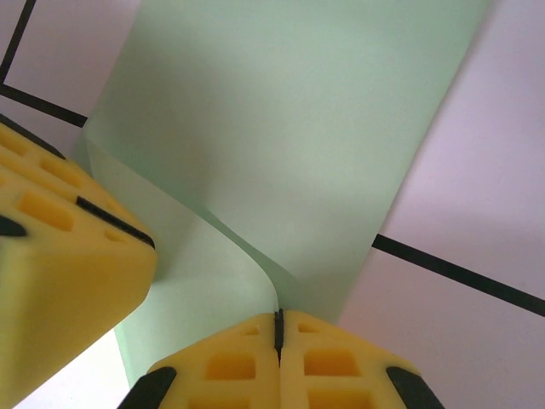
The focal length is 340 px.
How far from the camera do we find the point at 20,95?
0.12 m

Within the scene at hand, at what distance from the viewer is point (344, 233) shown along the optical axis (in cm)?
9.5

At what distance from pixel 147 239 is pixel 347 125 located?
6.4cm

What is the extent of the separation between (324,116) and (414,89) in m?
0.03

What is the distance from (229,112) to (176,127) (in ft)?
0.06

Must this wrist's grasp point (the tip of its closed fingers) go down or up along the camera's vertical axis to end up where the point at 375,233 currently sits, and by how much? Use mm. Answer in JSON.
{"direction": "up", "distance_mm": 27}

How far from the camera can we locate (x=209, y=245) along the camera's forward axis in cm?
9.9

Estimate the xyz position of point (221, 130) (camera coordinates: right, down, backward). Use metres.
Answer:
(-0.015, -0.024, -0.103)

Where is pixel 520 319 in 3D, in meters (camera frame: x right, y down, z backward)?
(0.064, 0.029, -0.086)

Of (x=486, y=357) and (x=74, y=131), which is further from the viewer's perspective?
(x=74, y=131)

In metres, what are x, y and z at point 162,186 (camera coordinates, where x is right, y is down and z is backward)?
(-0.035, -0.007, -0.105)

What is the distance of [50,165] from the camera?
82 millimetres

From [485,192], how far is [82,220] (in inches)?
3.88

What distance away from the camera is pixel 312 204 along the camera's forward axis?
9.7 centimetres

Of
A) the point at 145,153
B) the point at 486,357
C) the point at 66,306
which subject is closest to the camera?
the point at 66,306

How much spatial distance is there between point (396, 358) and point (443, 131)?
0.202 feet

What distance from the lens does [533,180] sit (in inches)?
3.45

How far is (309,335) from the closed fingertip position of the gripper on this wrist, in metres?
0.02

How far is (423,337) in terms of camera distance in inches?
3.53

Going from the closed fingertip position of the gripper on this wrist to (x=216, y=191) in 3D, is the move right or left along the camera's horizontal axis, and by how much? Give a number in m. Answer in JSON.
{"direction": "left", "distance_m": 0.019}

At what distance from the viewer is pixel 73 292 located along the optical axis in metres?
0.06

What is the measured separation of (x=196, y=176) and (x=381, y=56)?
65 millimetres

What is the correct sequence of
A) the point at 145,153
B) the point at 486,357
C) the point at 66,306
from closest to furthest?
the point at 66,306, the point at 486,357, the point at 145,153

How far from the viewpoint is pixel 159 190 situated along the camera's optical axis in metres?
0.10

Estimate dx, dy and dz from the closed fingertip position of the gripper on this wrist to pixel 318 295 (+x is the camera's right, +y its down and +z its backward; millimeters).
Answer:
(11, -10, -2)

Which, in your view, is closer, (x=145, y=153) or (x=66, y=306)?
(x=66, y=306)
